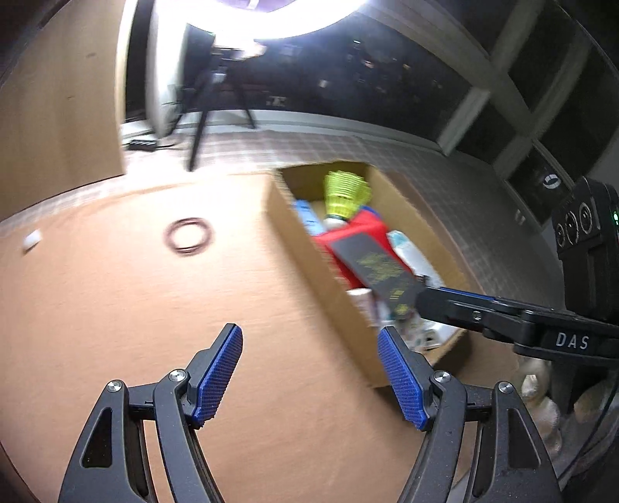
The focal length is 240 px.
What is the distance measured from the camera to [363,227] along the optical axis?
26.0 centimetres

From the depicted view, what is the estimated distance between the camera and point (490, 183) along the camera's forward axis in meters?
0.820

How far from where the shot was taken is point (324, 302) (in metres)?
0.238

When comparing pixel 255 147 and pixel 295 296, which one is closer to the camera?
pixel 295 296

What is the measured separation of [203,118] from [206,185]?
0.347 ft

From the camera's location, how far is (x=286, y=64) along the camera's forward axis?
0.360m

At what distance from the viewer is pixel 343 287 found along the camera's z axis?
0.644ft

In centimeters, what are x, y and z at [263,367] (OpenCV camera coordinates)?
(-4.3, 9.4, 20.0)

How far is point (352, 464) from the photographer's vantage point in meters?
0.166

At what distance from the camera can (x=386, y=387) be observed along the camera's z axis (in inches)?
8.67

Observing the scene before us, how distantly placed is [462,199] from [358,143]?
1.092ft

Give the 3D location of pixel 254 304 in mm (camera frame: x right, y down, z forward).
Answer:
(-56, 40, 230)

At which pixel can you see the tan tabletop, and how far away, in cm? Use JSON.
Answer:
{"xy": [135, 310], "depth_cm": 18.5}

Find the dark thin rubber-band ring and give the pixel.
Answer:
(188,235)

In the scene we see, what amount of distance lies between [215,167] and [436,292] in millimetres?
339

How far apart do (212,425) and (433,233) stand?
330mm

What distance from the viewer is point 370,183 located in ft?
1.115

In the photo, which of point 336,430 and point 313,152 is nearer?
point 336,430

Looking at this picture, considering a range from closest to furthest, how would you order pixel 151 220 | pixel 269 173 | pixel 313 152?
pixel 151 220 → pixel 269 173 → pixel 313 152
